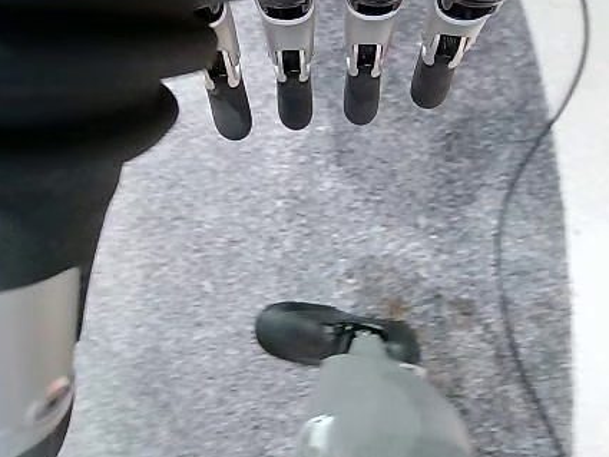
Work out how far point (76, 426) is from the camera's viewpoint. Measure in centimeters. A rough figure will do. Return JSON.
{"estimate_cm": 58}
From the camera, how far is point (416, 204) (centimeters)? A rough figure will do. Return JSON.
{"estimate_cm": 58}
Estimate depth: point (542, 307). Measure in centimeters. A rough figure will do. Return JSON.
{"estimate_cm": 55}
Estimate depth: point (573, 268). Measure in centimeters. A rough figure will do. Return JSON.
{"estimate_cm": 56}
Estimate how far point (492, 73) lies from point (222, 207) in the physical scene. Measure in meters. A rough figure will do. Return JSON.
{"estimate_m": 0.40}
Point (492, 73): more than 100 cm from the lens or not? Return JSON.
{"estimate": false}
